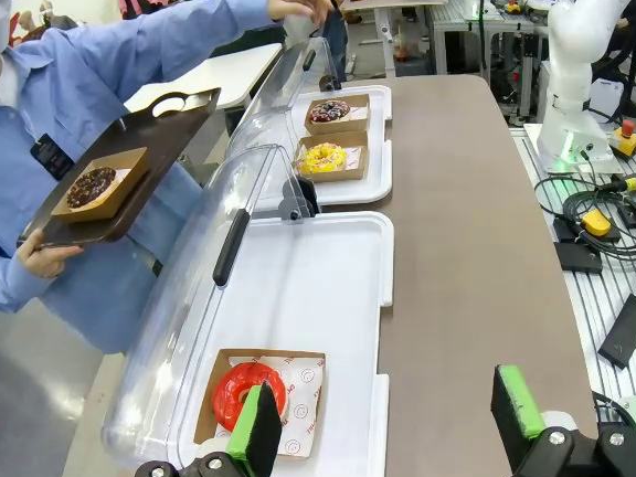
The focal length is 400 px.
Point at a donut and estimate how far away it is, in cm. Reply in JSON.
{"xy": [328, 112], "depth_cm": 90.9}
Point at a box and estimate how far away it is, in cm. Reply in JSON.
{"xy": [354, 120], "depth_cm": 85.9}
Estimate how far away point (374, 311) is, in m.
0.529
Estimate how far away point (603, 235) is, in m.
0.805
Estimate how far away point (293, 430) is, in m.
0.417
